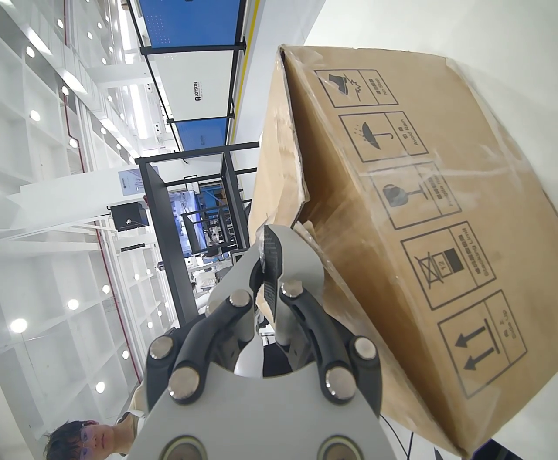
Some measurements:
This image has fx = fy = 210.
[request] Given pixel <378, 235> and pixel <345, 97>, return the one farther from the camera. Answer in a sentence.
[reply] My answer is pixel <345, 97>.
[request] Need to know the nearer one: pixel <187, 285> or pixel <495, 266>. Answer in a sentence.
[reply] Pixel <495, 266> sits closer.
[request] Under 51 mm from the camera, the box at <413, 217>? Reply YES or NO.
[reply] NO
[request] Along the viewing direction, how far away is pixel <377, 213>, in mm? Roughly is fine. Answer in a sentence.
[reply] It's roughly 93 mm from the lens.
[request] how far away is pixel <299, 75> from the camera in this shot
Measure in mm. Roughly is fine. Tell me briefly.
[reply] 115 mm or so.
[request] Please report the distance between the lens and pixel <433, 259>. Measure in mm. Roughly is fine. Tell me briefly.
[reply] Depth: 89 mm.
